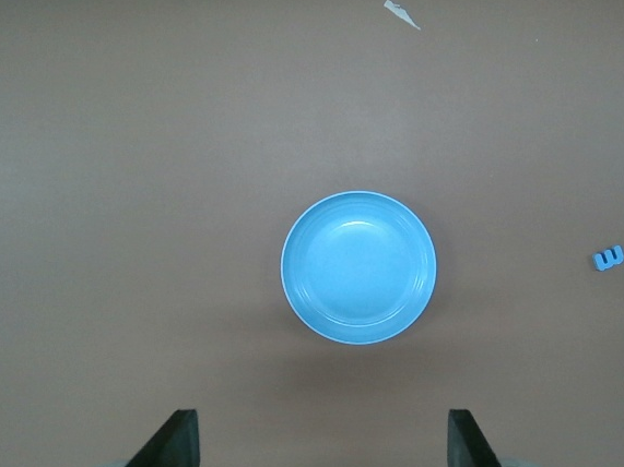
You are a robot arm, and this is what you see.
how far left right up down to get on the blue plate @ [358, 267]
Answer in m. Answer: 0.020 right, 0.016 up
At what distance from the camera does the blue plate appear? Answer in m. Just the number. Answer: 0.556
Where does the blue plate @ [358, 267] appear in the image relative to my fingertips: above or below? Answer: above
